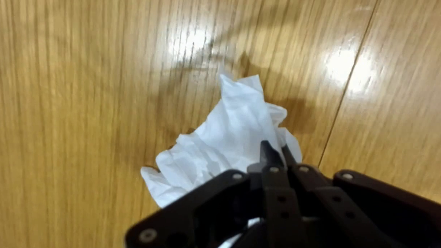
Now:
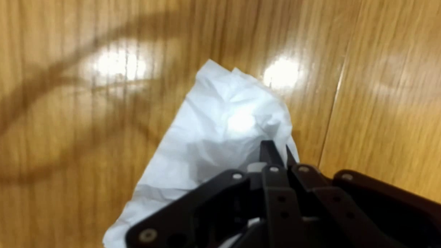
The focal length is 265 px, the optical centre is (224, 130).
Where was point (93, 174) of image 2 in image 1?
[153, 131]
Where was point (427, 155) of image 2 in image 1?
[430, 163]
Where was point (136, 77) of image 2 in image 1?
[189, 67]
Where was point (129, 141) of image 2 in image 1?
[179, 111]
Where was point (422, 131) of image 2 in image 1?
[426, 140]
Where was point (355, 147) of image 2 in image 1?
[357, 144]
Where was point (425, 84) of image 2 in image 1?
[433, 98]
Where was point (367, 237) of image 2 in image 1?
on the gripper
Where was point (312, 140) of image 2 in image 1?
[319, 133]
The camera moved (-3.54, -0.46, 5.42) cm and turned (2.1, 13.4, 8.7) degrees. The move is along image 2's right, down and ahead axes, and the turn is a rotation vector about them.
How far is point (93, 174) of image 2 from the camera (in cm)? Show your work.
Same point in image 1: (153, 131)
Lens distortion: small
With the camera's turn undone = (153, 131) rotated by (-2.1, -13.4, -8.7) degrees = (83, 158)
Disparity in y = 158 − 174 = -16 px
Pixels from centre = 158 − 130 = 28 px
Depth = (focal length × move down − pixels from centre × move ahead) ÷ disparity = (265 × (-0.46) − 28 × 5.42) ÷ (-16) = (-121.9 − 151.76) ÷ (-16) = -273.66 ÷ (-16) = 17.1 cm
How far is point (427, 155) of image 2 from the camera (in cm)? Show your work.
Same point in image 1: (430, 163)
Lens distortion: small
With the camera's turn undone = (430, 163) rotated by (-2.1, -13.4, -8.7) degrees = (348, 145)
Disparity in x = 348 − 427 = -79 px
Pixels from centre = 348 − 224 = 124 px
Depth = (focal length × move right − pixels from centre × move ahead) ÷ disparity = (265 × (-3.54) − 124 × 5.42) ÷ (-79) = (-938.1 − 672.08) ÷ (-79) = -1610.18 ÷ (-79) = 20.4 cm
